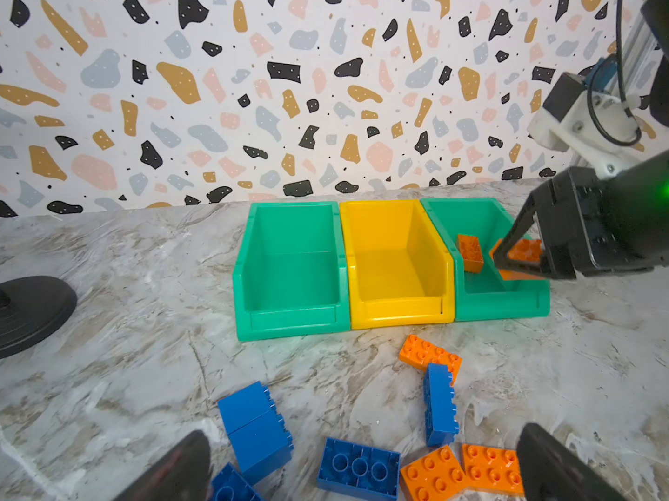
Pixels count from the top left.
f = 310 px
Toward the orange lego seen at x=491, y=465: must the blue lego seen at x=357, y=469 shift left or right in the frame?
right
In this view, is the yellow container seen at x=401, y=265 located to the left of the fingertips? Yes or no?
No.
Please state whether the blue lego seen at x=357, y=469 is down or up from the yellow container seen at x=401, y=265 in the image frame.
down
what sideways direction should the blue brick seen at x=441, y=426 move in to be centred in the image horizontally?
left
